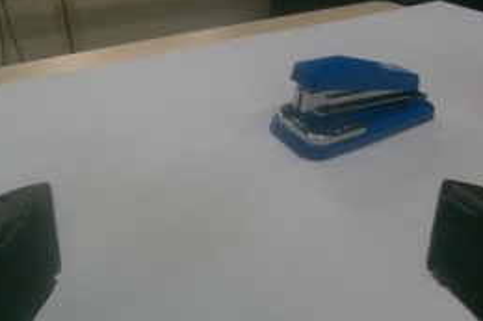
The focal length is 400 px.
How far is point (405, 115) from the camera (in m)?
0.312
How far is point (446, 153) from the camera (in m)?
0.291
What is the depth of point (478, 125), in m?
0.322
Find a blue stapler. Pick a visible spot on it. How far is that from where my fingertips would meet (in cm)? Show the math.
Where the fingertips would meet: at (237, 199), depth ≈ 11.4 cm
Blue stapler: at (359, 101), depth ≈ 29.7 cm
Ahead = object depth − fingertip depth = 29.7 − 11.4 = 18.3 cm
Right of the fingertips ≈ 10.6 cm
Down from the fingertips ≈ -6.1 cm
Distance = √(ahead² + right² + down²) = √(18.3² + 10.6² + (-6.1)²) = 22.0 cm
